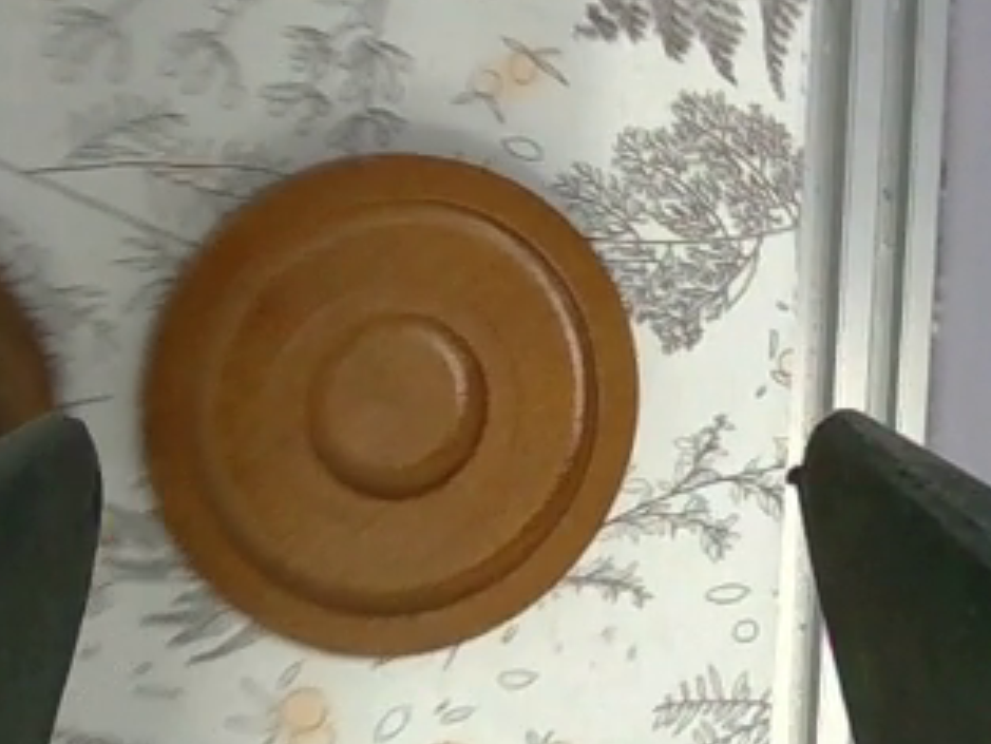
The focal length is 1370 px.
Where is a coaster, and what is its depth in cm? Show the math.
Position in the image: (391, 368)
Edge pixels: (391, 156), (391, 653)
Apparent size = 653 - 156 = 497 px
Real size ≈ 10.8 cm
Distance from the camera = focal length · real size / apparent size = 1370 · 10.8 / 497 = 29.8 cm
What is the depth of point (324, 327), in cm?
29.1
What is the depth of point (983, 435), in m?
0.355
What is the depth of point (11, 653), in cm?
12.0
